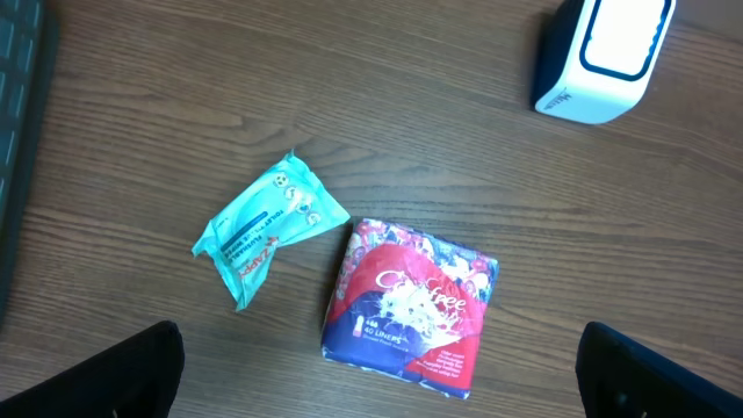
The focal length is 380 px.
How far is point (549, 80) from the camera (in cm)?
37.2
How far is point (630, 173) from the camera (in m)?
0.42
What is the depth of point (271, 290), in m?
0.35
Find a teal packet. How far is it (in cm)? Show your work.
Position in the image: (285, 209)
Edge pixels: (218, 271), (321, 183)
Size in the image = √((321 - 218)² + (271 - 183)²) = 135 px
True size ≈ 11.8 cm
Depth = focal length × true size / size in the image = 380 × 11.8 / 135 = 33.2 cm
